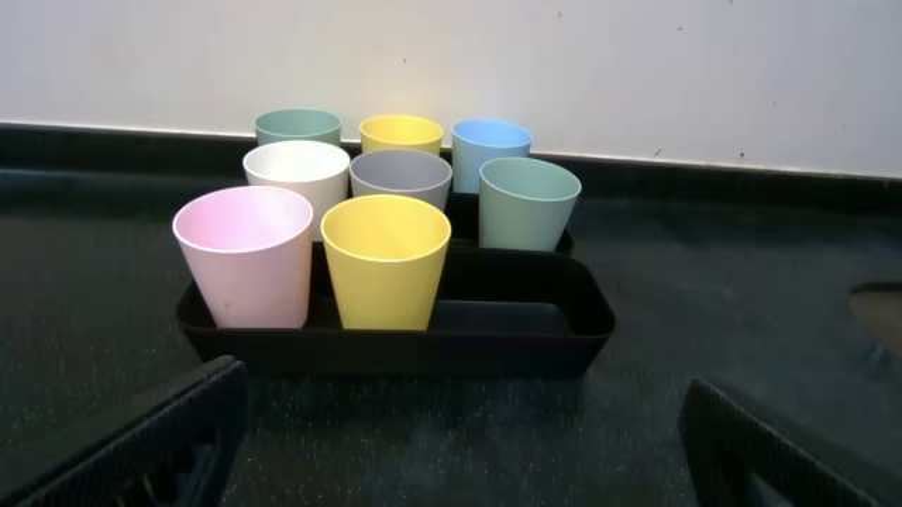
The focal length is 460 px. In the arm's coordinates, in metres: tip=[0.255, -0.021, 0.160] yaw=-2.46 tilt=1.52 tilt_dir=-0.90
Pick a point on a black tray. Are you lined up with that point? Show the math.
Black tray: at (565, 338)
Where the gripper would land if lowered vertically: below the picture
Gap right in the picture: about 0.078 m
Gap up in the picture: about 0.161 m
Picture right, in the arm's axes = (cos(yaw), sin(yaw)) = (cos(-2.46), sin(-2.46)) = (-0.777, -0.630)
Picture up, in the arm's axes = (-sin(yaw), cos(yaw)) = (0.630, -0.777)
Move = gap right * picture right + gap up * picture up = 0.078 * (-0.777, -0.630) + 0.161 * (0.630, -0.777) = (0.041, -0.174) m
New position = tip + move = (0.255, -0.021) + (0.041, -0.174) = (0.296, -0.195) m
Distance to move = sqrt(0.041^2 + (-0.174)^2) = 0.179 m
Lined up (within 0.02 m)? 0.179 >= 0.02, so no
